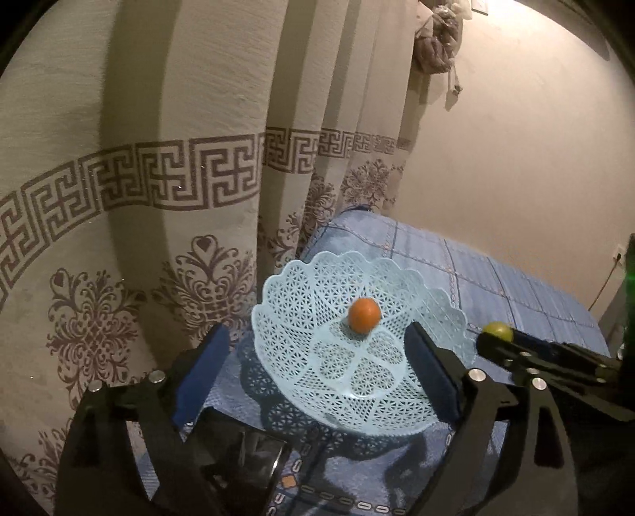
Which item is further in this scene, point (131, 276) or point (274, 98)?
point (274, 98)

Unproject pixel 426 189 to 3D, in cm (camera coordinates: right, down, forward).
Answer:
(52.9, -34.0, 104.9)

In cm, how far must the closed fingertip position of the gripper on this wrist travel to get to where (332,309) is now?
15.6

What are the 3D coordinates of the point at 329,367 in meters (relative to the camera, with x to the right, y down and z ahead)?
(0.014, 0.104, 0.223)

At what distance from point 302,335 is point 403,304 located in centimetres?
13.0

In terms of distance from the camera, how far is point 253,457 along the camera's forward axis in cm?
13.7

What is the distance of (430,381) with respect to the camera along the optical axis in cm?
7.9

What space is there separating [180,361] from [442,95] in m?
1.251

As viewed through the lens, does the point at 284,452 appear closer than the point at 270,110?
Yes

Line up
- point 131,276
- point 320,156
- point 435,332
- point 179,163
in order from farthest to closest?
point 320,156
point 435,332
point 131,276
point 179,163

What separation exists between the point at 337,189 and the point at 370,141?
221 millimetres

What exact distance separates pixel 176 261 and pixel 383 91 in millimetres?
625

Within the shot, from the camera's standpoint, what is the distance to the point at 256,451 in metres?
0.142

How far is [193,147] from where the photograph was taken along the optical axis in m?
0.129

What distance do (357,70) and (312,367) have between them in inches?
17.94

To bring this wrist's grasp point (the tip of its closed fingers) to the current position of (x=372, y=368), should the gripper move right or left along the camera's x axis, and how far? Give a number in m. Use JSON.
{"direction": "right", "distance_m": 0.058}

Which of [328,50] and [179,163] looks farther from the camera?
[328,50]

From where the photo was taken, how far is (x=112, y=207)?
0.466 feet

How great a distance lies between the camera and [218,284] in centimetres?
19.3

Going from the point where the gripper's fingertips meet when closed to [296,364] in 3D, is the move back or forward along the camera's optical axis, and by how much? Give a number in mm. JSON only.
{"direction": "forward", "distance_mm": 80}

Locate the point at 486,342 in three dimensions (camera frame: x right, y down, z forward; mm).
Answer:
(123, 59, 137)

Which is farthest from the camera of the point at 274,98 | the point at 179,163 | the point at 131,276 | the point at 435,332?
the point at 435,332

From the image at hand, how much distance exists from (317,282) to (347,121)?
289mm

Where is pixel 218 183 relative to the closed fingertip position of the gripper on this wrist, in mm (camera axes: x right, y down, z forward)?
(-65, -86, 20)

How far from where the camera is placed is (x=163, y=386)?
63 millimetres

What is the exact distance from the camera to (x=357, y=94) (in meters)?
0.362

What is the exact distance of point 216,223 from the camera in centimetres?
16.5
